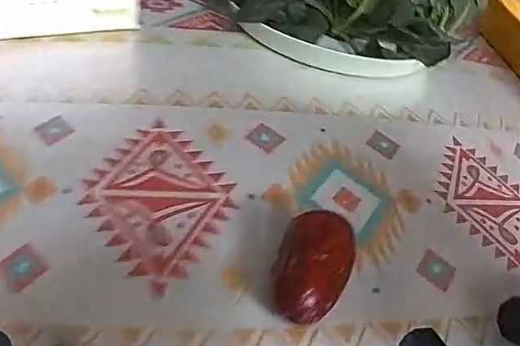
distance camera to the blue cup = no blue cup in view
